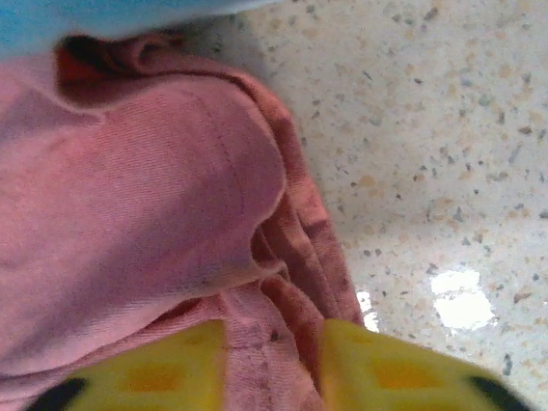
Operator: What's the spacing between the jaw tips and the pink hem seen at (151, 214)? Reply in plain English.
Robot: It's 5.0 cm.
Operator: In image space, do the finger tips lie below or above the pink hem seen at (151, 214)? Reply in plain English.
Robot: In the image, the finger tips are below the pink hem seen at (151, 214).
